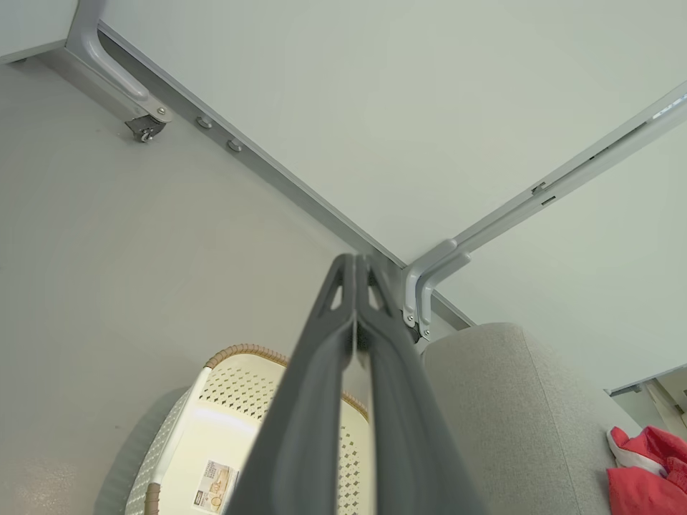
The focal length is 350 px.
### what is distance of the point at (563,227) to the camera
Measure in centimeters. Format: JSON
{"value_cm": 89.6}

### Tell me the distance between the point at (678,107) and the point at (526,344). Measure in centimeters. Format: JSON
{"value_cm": 59.3}

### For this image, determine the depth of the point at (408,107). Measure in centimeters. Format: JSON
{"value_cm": 73.5}

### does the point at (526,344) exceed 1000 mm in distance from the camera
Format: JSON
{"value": false}

